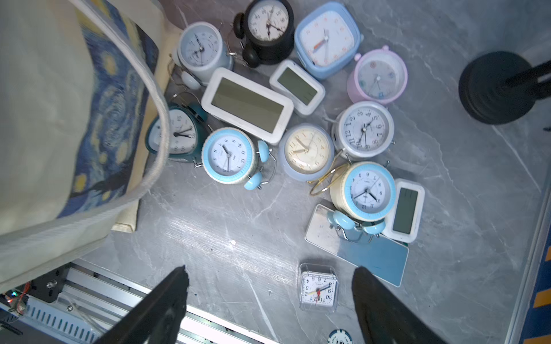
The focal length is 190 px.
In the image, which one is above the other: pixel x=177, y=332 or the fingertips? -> the fingertips
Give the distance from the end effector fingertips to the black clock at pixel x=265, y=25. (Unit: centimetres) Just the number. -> 34.9
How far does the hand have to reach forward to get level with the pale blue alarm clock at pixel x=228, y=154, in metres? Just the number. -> 0.213
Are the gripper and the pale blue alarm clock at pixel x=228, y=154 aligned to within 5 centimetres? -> no
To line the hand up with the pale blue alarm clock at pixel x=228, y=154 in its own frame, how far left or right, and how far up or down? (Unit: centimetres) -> left 6.6, down 2.8
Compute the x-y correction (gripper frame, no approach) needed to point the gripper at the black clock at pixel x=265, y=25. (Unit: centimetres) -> left 1.1, up 14.2
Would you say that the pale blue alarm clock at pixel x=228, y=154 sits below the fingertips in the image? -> no
